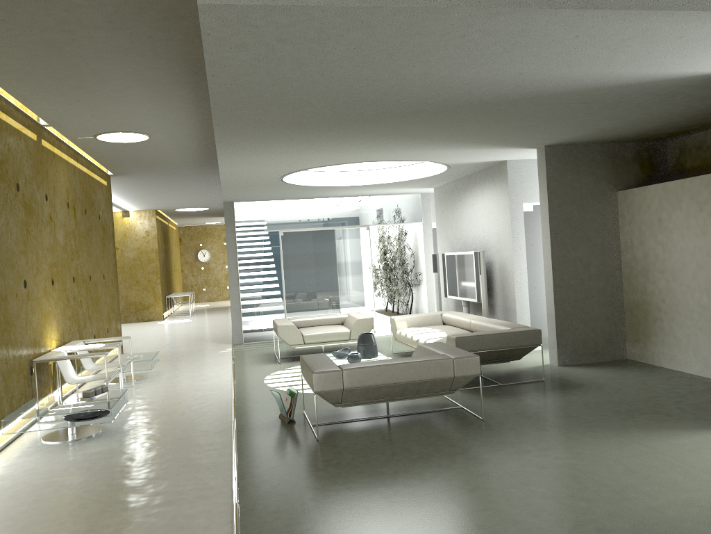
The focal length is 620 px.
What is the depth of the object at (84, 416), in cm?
570.6
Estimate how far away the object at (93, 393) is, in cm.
605.6
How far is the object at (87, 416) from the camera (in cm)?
570.6
